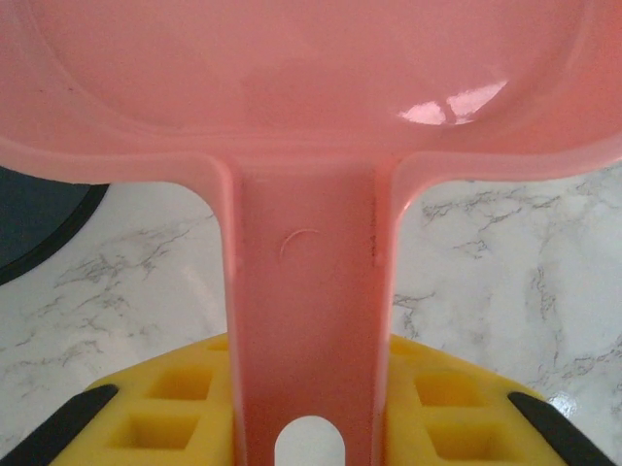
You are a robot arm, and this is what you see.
<question>If I'm looking through this camera, how far away is the handle at (309, 320)?</question>
<answer>The camera is 62 millimeters from the handle at (309, 320).</answer>
<question>Which sits further from the lens, point (570, 350) or point (354, 132)?</question>
<answer>It's point (570, 350).</answer>
<question>depth of point (435, 45)</question>
<answer>About 84 millimeters.</answer>
<question>How far is point (373, 101) from where the picture was taken?</question>
<answer>Looks like 87 millimeters.</answer>
<question>What's the z-distance of point (358, 343) from the camera?</question>
<answer>That's 63 millimeters.</answer>
<question>Does the camera see point (50, 118) at a greater distance than point (70, 241)?</question>
<answer>no</answer>
<question>need distance the handle at (309, 320) to point (70, 241)</question>
<answer>Best guess: 282 millimeters.</answer>
